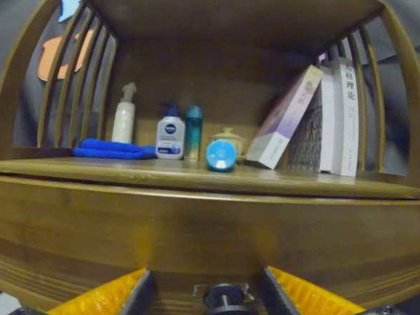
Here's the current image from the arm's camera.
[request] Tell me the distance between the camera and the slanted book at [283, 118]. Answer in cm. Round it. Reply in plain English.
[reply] Looks like 36 cm.
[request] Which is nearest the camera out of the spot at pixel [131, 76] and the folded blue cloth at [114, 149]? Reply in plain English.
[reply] The folded blue cloth at [114, 149].
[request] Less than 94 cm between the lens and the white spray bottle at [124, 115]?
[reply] Yes
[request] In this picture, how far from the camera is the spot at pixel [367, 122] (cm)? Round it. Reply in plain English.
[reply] Close to 35 cm.
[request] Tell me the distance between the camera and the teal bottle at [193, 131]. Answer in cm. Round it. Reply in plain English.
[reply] It's roughly 50 cm from the lens.
